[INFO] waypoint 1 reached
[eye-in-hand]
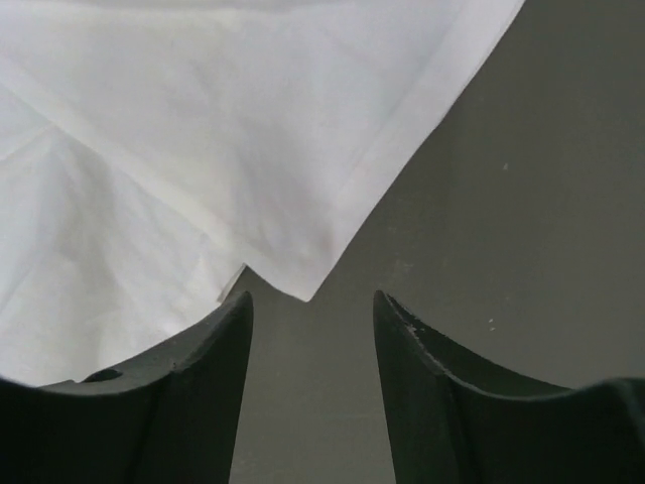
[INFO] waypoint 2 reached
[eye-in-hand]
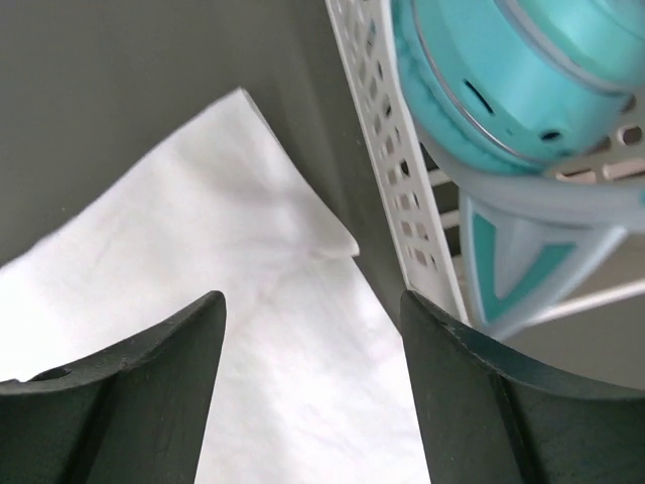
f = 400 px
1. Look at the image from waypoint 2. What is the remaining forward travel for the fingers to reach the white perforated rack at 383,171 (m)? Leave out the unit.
0.07
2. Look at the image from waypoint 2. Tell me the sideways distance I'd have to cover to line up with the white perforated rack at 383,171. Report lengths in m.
right 0.03
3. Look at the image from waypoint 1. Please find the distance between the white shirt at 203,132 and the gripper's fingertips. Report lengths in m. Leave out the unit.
0.10
